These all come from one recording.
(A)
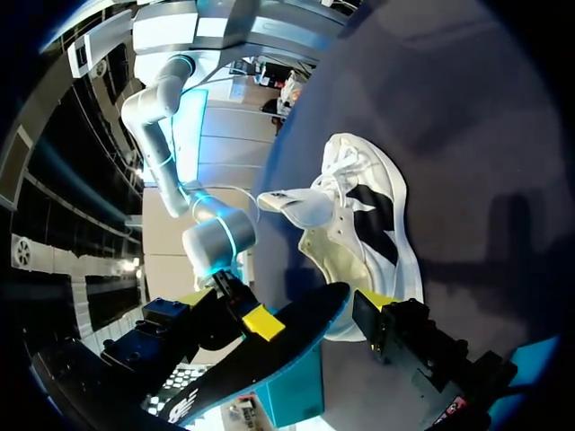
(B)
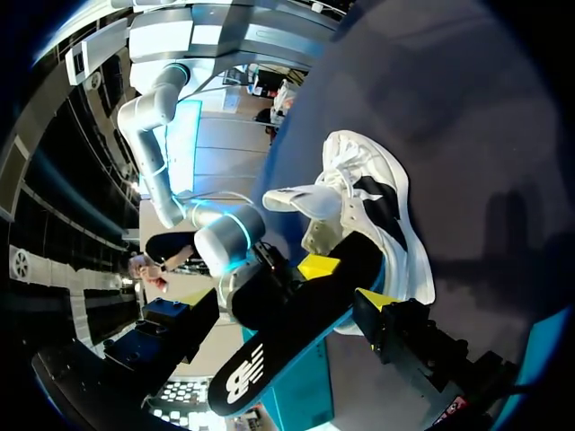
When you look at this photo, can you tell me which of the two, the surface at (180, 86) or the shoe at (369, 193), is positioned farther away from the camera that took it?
surface at (180, 86)
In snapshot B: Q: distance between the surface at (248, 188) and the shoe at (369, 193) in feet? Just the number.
7.7
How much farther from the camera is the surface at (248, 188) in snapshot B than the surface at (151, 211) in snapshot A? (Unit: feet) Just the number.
1.9
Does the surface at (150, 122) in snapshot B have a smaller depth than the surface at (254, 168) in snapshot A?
Yes
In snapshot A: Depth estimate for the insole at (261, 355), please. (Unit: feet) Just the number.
0.4
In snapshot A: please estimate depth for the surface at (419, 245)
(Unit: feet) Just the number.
0.6
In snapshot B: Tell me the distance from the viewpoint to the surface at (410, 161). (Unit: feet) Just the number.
0.7
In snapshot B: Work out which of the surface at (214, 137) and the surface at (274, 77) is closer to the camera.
surface at (274, 77)
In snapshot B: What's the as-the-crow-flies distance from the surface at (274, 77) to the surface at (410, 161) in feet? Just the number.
8.9
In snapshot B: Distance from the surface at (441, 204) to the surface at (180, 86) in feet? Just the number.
2.5
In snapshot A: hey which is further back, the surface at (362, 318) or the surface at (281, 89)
surface at (281, 89)
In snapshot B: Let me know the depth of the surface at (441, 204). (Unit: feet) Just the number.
0.5
